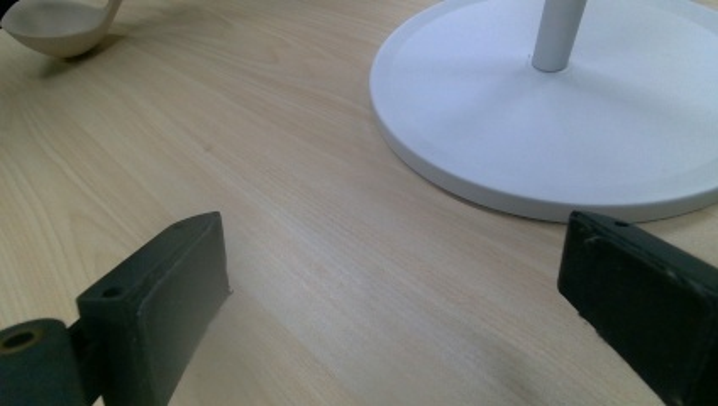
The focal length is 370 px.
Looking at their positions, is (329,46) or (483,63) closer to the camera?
(483,63)

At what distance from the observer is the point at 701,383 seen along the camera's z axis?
0.06m

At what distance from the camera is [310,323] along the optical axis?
146mm

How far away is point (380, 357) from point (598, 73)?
0.18 metres

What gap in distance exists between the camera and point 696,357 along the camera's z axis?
6.2cm

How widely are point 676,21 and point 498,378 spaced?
0.758 ft

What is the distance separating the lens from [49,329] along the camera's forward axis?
5.3 cm

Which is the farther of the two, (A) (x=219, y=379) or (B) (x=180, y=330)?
(A) (x=219, y=379)

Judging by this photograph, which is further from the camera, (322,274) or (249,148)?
(249,148)

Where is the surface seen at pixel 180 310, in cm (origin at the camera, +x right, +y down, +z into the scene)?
(-3.4, 2.1, 7.1)

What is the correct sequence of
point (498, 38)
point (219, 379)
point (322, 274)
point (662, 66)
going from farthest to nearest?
1. point (498, 38)
2. point (662, 66)
3. point (322, 274)
4. point (219, 379)

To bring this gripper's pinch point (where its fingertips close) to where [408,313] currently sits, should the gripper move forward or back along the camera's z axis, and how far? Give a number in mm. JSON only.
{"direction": "forward", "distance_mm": 30}

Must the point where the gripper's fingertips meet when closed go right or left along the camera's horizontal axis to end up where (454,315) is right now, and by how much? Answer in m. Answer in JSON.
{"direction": "right", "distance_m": 0.028}

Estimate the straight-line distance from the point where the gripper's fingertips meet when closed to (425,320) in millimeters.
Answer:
48

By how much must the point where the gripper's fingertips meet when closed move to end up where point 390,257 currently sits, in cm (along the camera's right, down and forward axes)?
(0.5, 1.5, 4.6)

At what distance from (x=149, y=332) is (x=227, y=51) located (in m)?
0.28

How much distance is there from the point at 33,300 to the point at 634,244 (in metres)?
0.24

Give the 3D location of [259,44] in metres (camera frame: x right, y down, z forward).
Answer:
(-0.078, -0.127, 0.293)

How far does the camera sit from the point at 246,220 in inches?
7.20

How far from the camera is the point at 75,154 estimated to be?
0.791 ft

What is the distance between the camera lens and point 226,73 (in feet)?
0.90

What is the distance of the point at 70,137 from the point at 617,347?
32.0 cm

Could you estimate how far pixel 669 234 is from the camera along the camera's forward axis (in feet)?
0.47

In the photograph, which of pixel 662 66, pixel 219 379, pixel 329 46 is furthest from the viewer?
pixel 329 46

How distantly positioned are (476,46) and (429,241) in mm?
139

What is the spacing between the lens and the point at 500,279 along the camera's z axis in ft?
0.47

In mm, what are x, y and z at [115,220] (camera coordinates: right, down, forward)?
(-131, 9, 197)
